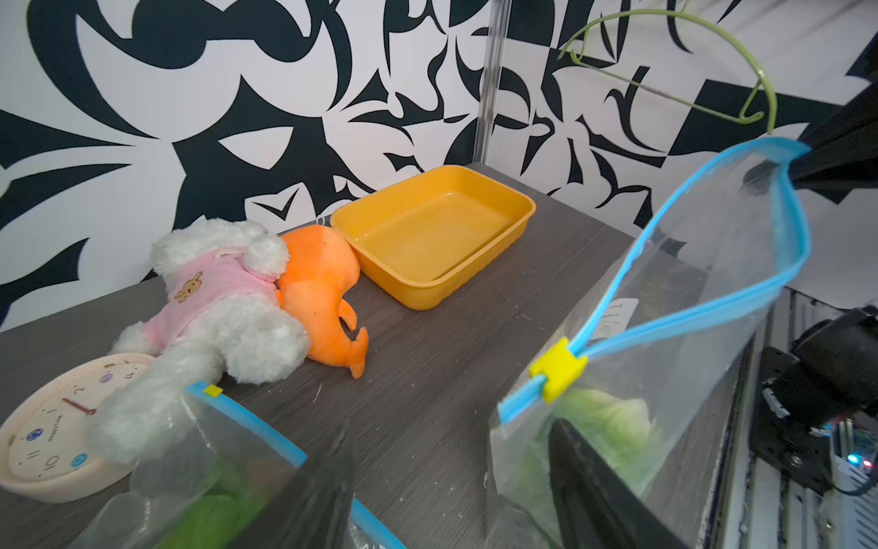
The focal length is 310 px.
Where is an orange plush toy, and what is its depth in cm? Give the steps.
Pixel: (321, 275)
Edge pixels: (312, 225), (328, 365)
Apparent size = sqrt((328 - 312)^2 + (365 - 225)^2) = 141 px
Actual size: about 18.1 cm
Depth = focal length * actual size / apparent size = 310 * 18.1 / 141 = 39.8 cm
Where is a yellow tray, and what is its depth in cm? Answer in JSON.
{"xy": [428, 229], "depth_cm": 62.1}
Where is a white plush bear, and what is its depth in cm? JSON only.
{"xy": [221, 325], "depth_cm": 31.1}
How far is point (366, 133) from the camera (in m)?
0.65
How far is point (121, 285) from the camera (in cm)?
45.2
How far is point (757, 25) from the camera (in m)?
0.49
